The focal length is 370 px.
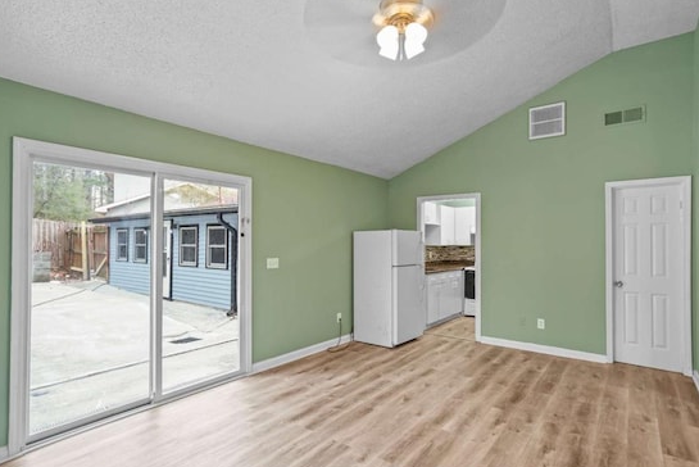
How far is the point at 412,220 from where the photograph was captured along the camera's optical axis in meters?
5.95

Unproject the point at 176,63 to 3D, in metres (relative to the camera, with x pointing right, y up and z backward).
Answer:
(-1.24, 1.21, -2.72)

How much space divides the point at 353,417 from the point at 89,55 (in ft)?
10.4

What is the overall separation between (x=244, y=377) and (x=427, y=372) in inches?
76.4

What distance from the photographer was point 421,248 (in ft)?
17.9

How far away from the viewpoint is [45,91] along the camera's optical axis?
264cm

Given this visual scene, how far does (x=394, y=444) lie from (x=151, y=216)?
2.70 m

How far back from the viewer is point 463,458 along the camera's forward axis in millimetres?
2361

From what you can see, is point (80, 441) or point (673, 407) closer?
point (80, 441)

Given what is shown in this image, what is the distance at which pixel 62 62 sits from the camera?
8.02 ft

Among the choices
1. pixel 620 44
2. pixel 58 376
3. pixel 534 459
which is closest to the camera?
pixel 534 459

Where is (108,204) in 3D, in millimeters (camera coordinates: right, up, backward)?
(-1969, 231, -3060)

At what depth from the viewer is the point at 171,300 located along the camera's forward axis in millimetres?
3398

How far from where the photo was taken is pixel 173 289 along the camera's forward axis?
11.2 feet

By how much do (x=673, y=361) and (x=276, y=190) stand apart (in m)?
4.73

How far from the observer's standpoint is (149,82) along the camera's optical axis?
2.82 metres

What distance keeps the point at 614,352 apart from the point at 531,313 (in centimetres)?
95

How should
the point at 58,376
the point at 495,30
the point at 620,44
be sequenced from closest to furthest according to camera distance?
the point at 58,376 < the point at 495,30 < the point at 620,44

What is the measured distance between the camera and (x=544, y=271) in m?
4.69

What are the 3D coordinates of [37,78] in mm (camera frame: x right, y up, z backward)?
(-2079, 1027, -2530)

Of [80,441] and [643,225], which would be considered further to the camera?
[643,225]

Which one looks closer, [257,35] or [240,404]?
[257,35]

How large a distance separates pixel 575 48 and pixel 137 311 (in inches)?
198
